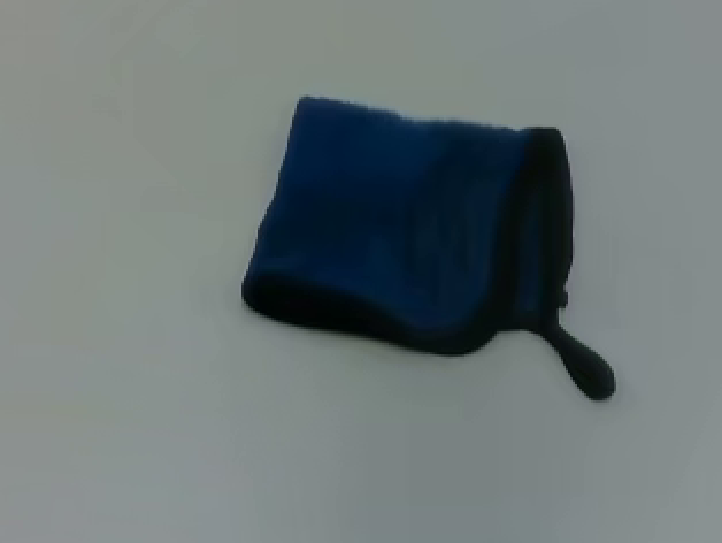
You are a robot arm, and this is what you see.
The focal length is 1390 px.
Operator: camera to the spot at pixel column 182, row 297 distance pls
Give it in centimeters. No need to be exact.
Robot: 57 cm
Operator: Find the distance between the blue rag seen at column 412, row 226 and the camera. Give it in centimeters. No need to be exact.
Robot: 58 cm
Operator: Depth to the spot at pixel column 348, row 413, please. Give it in centimeters. No need to be exact.
Robot: 55 cm
